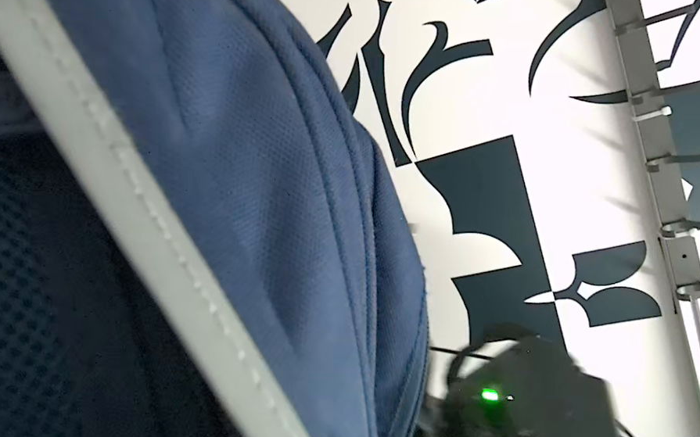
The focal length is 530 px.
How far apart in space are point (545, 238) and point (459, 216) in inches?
4.55

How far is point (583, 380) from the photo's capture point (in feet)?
0.759

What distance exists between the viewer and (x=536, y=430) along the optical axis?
211 millimetres

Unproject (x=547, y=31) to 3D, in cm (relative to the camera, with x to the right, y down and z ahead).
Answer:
(24.7, -22.1, 66.4)

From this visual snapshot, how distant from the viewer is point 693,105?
633 mm

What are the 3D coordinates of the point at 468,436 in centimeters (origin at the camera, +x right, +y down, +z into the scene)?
(5.0, 8.6, 22.9)

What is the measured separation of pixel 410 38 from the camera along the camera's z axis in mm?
712

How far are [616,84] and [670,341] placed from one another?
322 mm

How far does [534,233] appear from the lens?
0.728 m

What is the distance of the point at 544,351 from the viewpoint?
0.753 ft

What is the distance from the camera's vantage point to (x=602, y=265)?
71.2 centimetres

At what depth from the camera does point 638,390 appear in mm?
736

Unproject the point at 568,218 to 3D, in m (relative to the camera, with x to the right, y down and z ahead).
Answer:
(0.287, -0.002, 0.709)

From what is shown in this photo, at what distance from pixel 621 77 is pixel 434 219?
0.287 meters

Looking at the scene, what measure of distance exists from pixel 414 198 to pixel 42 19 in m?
0.708

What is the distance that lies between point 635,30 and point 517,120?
6.32 inches

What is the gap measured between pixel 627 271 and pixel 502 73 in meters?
0.291

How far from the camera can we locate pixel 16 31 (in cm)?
6.7
